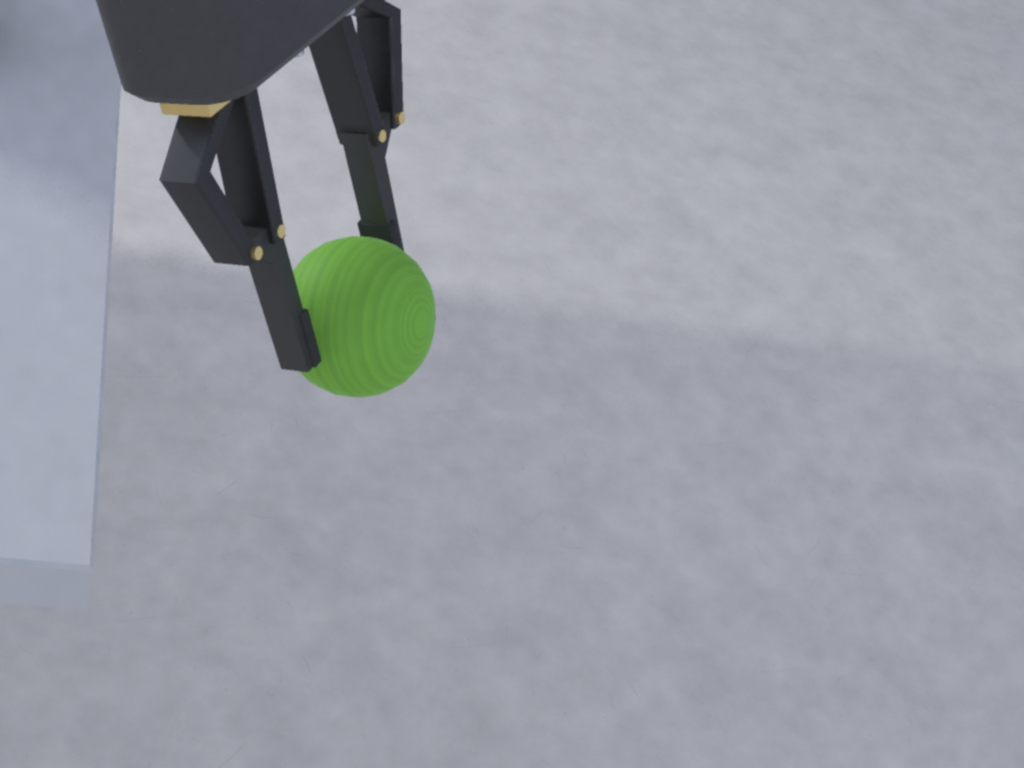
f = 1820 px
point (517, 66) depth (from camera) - 2.45 metres.
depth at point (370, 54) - 0.68 metres.
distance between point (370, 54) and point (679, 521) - 1.26 metres.
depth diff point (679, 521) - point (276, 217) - 1.27 metres.
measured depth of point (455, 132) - 2.29 metres.
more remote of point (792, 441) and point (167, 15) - Point (792, 441).
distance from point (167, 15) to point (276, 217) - 0.09 metres.
